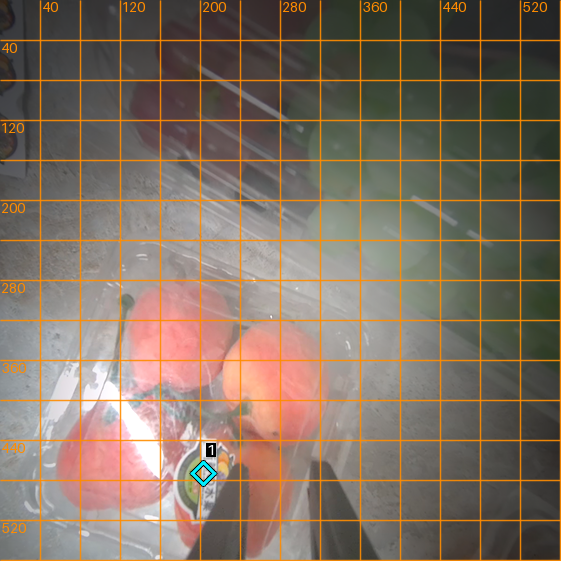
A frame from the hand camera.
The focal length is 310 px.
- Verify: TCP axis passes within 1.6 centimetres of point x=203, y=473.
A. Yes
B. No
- B. No
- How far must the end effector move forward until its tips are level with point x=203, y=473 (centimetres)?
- 1.0 centimetres.
